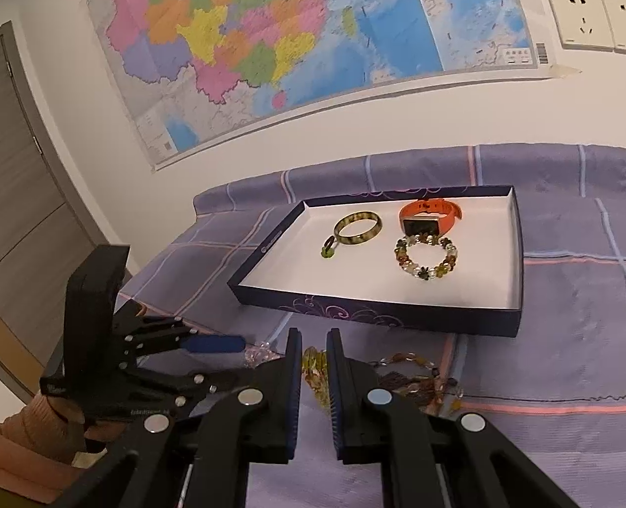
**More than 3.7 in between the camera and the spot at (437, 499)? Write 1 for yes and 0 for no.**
0

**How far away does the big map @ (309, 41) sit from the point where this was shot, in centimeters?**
Approximately 38.6 cm.

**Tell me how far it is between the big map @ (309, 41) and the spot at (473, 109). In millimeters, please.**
Approximately 262 mm.

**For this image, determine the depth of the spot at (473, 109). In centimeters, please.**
Around 34.6 cm.

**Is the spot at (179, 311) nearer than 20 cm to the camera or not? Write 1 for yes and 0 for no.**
0

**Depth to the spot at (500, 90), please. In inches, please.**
Close to 12.1 in.

